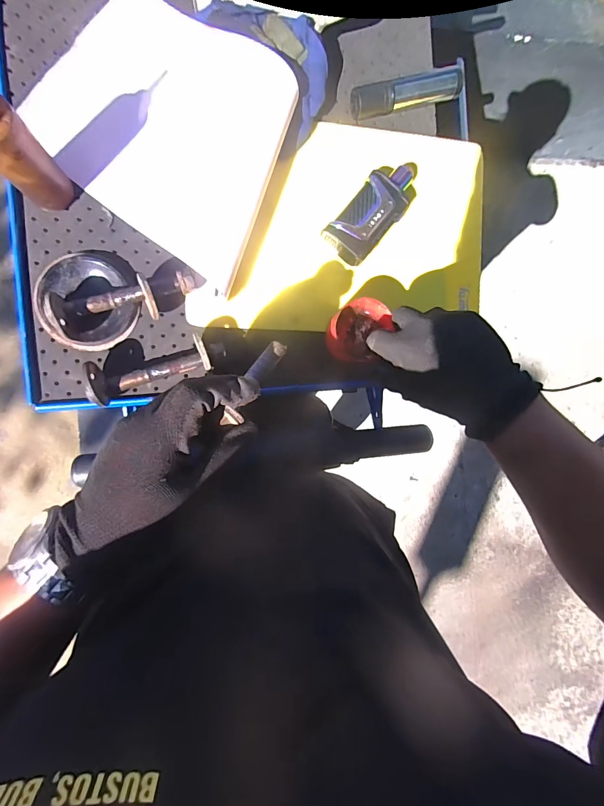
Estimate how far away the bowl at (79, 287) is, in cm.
37.3
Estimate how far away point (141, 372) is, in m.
0.35
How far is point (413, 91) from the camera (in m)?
0.40
